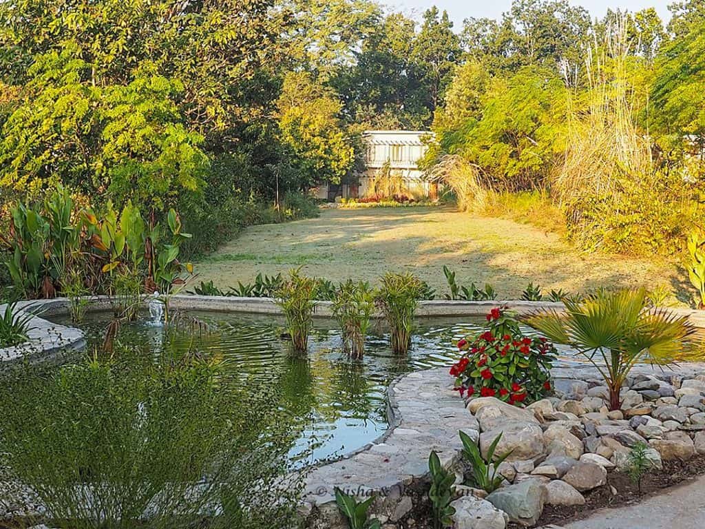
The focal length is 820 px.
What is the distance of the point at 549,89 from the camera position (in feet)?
84.1

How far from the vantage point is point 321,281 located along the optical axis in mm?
8977

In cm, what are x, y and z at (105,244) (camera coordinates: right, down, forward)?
(-283, -23, 938)

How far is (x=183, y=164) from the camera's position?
14.6 meters

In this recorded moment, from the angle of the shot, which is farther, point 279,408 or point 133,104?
point 133,104

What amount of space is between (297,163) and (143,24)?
42.6ft

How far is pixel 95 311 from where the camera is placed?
9.39m

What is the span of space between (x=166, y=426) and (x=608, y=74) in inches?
712

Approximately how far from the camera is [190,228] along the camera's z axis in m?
16.0

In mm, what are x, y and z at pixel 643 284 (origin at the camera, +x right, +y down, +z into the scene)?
(4190, 283, 11766)

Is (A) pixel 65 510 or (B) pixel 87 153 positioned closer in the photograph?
(A) pixel 65 510

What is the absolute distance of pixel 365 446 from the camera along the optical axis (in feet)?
13.5

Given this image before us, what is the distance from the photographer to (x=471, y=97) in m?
37.5

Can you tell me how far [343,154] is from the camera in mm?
36031

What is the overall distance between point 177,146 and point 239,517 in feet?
41.7

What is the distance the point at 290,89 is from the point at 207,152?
701 inches

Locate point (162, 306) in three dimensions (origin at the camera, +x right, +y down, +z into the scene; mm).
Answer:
(-2101, 460, 9016)

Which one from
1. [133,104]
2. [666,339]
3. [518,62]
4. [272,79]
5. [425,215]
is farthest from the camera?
[518,62]

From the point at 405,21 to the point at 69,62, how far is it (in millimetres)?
41812

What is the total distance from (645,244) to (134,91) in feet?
30.4

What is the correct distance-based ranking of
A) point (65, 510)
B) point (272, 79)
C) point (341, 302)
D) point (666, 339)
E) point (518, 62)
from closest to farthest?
point (65, 510) → point (666, 339) → point (341, 302) → point (272, 79) → point (518, 62)

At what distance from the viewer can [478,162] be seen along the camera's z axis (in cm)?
2830
